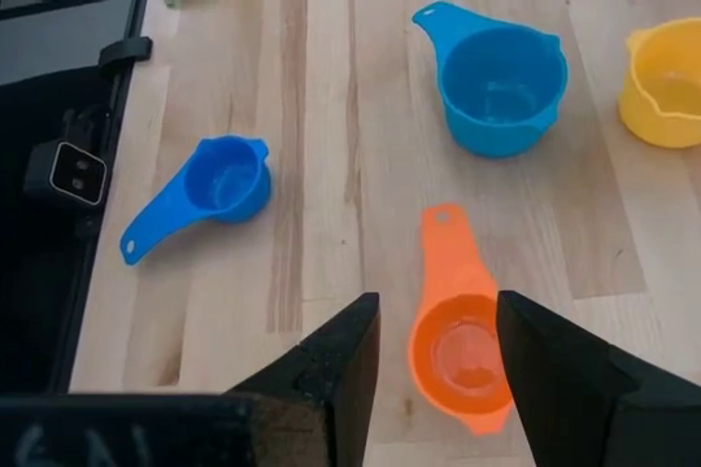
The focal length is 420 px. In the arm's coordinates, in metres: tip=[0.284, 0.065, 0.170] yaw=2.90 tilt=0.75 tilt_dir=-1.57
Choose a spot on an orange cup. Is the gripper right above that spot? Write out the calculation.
Orange cup: pixel (458, 332)
Where the gripper would land: (472, 360)
Gap right in the picture ≈ -0.007 m
Gap up in the picture ≈ 0.017 m
Picture right, in the arm's axes = (cos(yaw), sin(yaw)) = (cos(2.90), sin(2.90)) = (-0.971, 0.239)
Picture up, in the arm's axes = (-sin(yaw), cos(yaw)) = (-0.239, -0.971)
Move = gap right × picture right + gap up × picture up = -0.007 × (-0.971, 0.239) + 0.017 × (-0.239, -0.971) = (0.003, -0.018) m
Goal = tip + move = (0.284, 0.065) + (0.003, -0.018) = (0.287, 0.047) m
Length of the move = √(0.003² + (-0.018)²) = 0.018 m
Lined up (within 0.02 m)? 0.018 < 0.02, so yes
